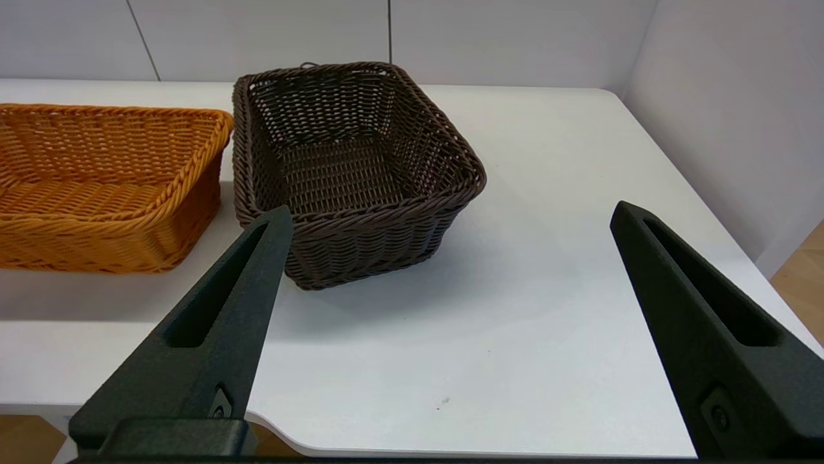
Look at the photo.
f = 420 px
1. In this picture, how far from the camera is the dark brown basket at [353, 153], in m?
~0.530 m
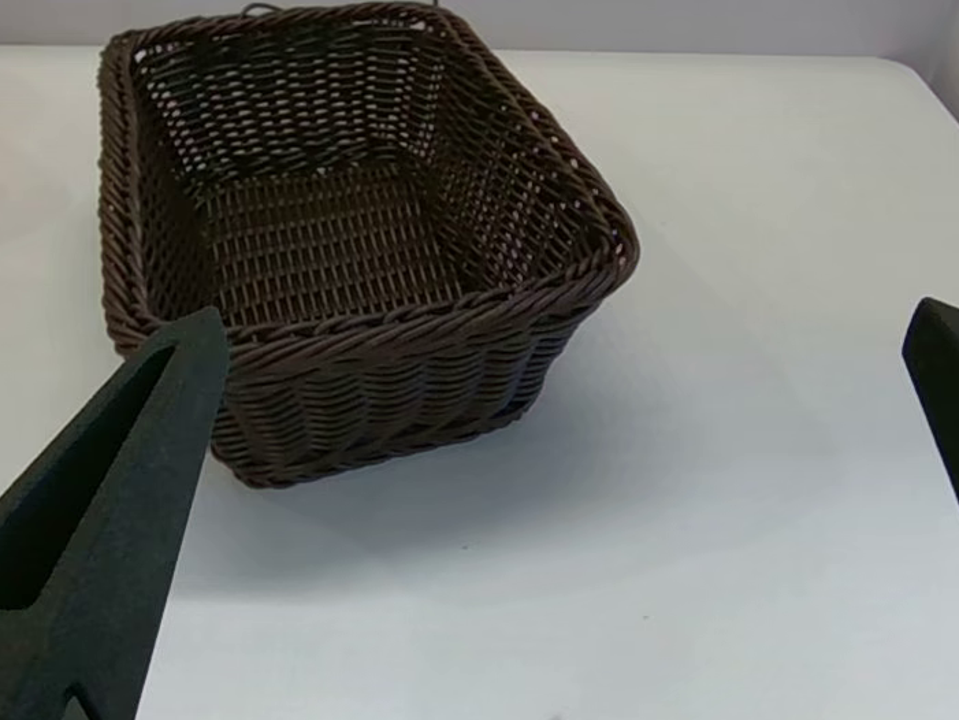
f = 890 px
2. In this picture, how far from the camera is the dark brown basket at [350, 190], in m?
~0.538 m
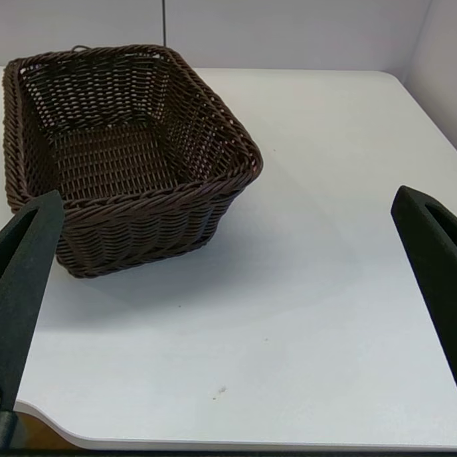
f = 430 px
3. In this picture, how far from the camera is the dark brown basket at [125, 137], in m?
~0.536 m
